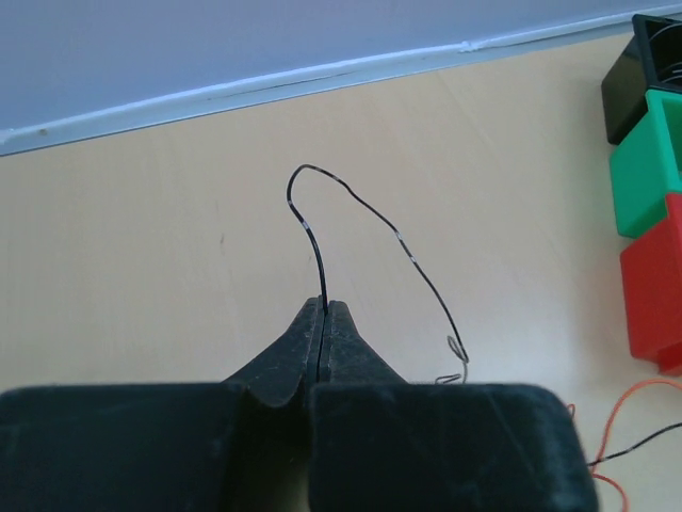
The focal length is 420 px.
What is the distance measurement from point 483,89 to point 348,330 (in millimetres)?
460

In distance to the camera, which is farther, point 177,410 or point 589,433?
point 589,433

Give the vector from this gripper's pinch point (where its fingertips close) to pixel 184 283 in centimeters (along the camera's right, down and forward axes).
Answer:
(-12.7, 0.1, 19.9)

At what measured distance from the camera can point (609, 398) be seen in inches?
12.65

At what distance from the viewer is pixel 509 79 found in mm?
492

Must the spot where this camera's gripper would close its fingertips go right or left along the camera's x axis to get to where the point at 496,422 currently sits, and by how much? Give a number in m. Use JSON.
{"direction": "right", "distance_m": 0.018}

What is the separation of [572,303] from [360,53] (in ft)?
1.181

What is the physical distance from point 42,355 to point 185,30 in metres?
0.320

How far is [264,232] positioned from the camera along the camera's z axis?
376 millimetres

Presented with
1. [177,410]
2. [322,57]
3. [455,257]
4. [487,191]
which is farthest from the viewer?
[322,57]

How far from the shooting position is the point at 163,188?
0.393 m

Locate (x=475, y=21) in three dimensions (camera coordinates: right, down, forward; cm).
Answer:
(16.1, -29.4, 50.6)

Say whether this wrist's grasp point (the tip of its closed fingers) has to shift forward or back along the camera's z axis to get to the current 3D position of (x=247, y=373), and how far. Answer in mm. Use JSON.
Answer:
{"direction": "back", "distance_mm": 68}

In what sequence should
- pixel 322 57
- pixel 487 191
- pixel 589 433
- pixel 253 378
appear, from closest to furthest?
pixel 253 378 → pixel 589 433 → pixel 487 191 → pixel 322 57

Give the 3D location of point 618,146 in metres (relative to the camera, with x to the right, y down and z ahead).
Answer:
(0.281, -0.118, 0.422)

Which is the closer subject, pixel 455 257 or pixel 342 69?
pixel 455 257

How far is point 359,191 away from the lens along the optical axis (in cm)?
40.2

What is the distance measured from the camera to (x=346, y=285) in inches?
13.98

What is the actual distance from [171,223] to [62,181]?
0.392 ft

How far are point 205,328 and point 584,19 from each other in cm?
62.0

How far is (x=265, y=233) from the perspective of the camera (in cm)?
37.5

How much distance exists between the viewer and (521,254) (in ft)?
1.241

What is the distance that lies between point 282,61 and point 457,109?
203 mm

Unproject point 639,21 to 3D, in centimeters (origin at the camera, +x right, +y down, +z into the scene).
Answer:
(30.6, -24.8, 42.7)

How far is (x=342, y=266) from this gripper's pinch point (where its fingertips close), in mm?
214

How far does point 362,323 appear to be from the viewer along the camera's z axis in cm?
34.0

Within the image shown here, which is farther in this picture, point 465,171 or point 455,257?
point 465,171
